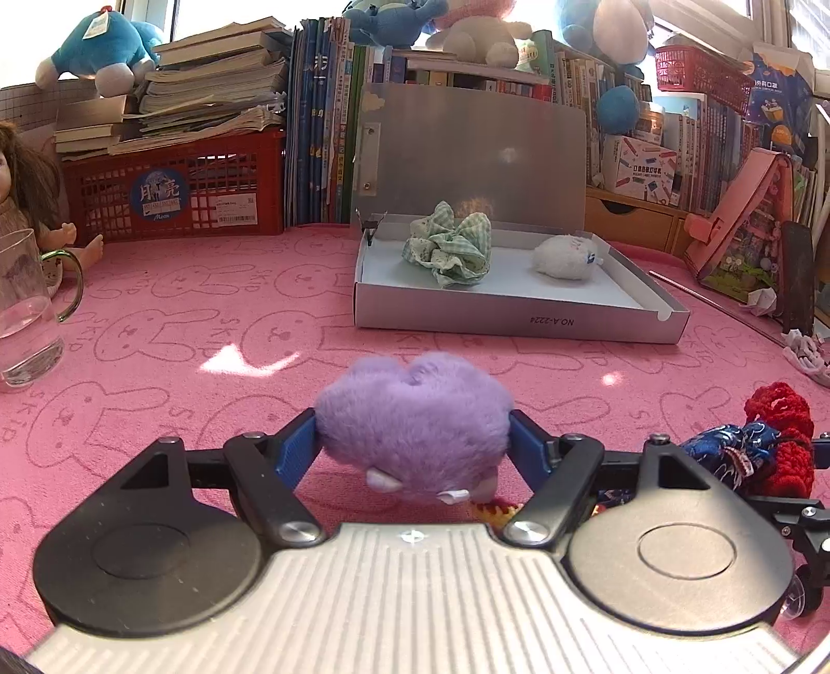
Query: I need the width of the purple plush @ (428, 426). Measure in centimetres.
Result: The estimated width of the purple plush @ (428, 426) is 6.8cm.
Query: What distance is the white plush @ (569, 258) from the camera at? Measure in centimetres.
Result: From the viewpoint of this photo, the white plush @ (569, 258) is 38.6cm away.
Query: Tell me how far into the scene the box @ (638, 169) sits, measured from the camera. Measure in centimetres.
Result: Looking through the camera, the box @ (638, 169) is about 49.9cm away.
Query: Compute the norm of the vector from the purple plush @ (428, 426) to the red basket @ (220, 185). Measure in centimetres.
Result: The distance separating the purple plush @ (428, 426) and the red basket @ (220, 185) is roughly 46.7cm.
